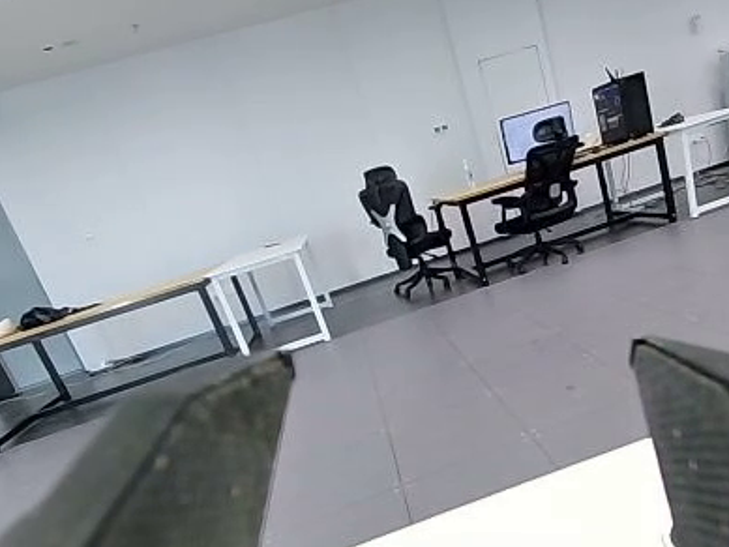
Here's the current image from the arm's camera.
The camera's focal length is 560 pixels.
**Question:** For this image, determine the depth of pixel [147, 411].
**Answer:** 71 millimeters.

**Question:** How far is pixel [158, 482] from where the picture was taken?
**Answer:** 64 millimeters.

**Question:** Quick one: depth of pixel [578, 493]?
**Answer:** 433 millimeters.

